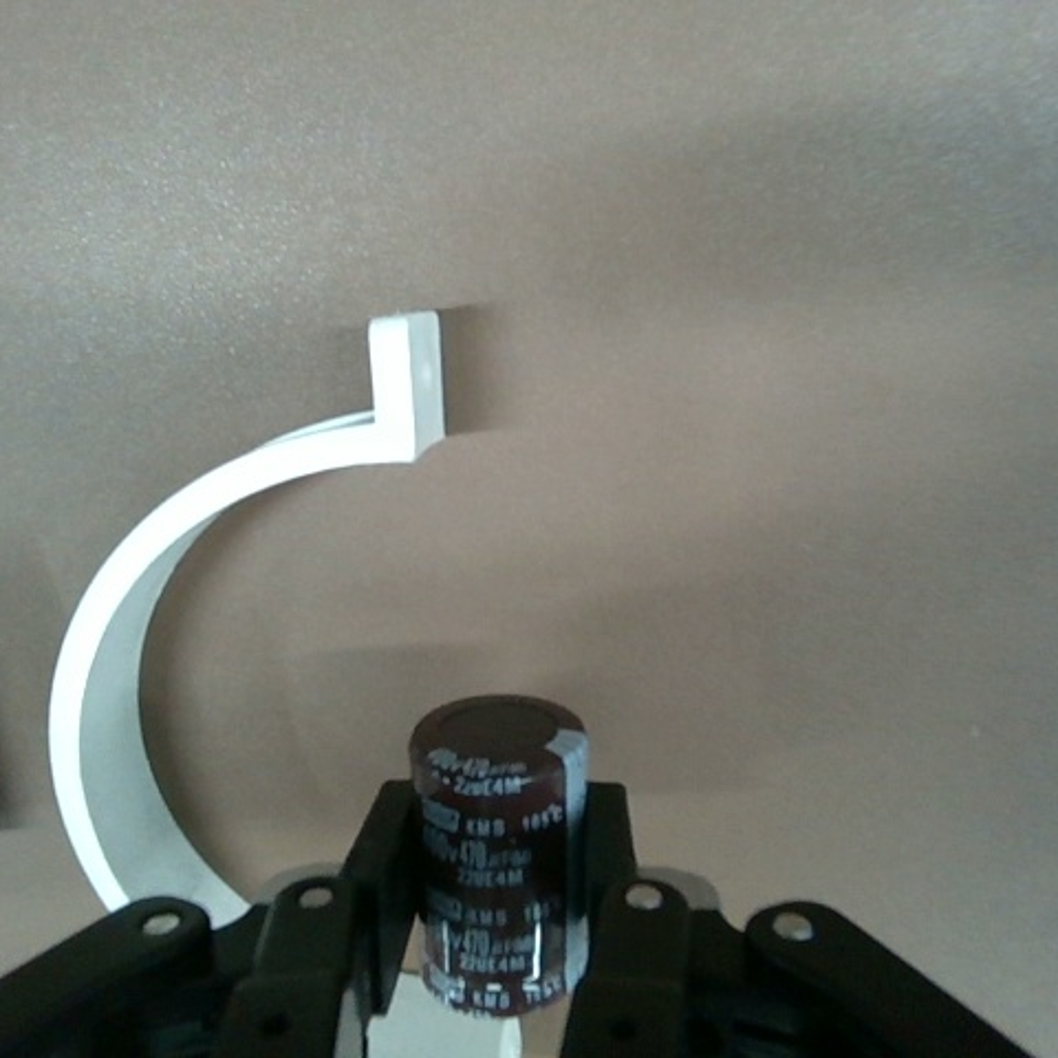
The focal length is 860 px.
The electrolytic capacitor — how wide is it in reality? The width across the electrolytic capacitor works out to 2.5 cm.
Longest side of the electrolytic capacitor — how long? The estimated length of the electrolytic capacitor is 5.2 cm.
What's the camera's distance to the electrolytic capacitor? The distance from the camera to the electrolytic capacitor is 13.2 cm.
